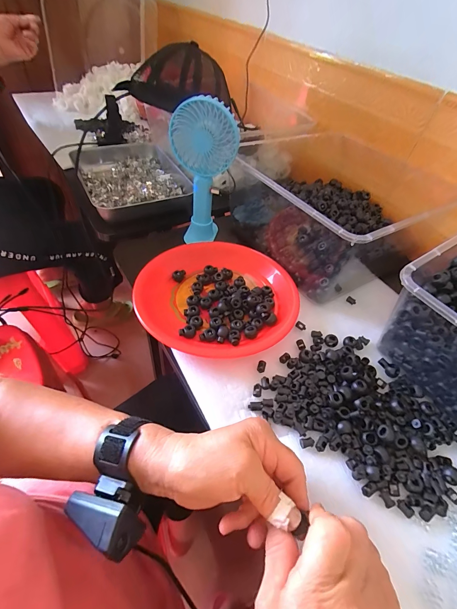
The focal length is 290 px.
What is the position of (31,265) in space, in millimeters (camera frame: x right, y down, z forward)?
(-515, -103, 764)

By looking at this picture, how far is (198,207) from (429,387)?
424 mm

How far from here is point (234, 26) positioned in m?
0.614

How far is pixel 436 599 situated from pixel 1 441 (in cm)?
39.9

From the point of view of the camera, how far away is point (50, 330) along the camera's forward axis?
36.35 inches

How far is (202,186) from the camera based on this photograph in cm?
46.7

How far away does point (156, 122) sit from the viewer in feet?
2.657

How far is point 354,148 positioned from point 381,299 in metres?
0.331

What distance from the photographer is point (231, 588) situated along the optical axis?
78.0cm

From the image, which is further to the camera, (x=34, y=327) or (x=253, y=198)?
(x=34, y=327)

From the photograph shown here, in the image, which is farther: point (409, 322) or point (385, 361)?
point (385, 361)

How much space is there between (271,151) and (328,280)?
420 millimetres

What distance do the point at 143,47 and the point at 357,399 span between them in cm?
128.7

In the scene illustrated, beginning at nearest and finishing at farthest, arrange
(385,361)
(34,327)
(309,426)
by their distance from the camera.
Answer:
(309,426) → (385,361) → (34,327)

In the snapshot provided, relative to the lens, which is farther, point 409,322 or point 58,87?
point 58,87

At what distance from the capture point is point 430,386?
13.84 inches

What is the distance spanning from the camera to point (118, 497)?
9.64 inches

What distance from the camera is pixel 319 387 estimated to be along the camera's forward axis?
13.93 inches

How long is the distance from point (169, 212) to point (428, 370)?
1.610ft

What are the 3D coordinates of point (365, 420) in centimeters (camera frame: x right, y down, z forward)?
(14.9, 12.5, 32.1)

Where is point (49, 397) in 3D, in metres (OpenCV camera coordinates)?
(-0.184, 0.096, 0.306)

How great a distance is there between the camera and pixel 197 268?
1.567 ft

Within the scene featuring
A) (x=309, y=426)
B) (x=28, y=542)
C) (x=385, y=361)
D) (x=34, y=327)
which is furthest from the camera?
(x=34, y=327)
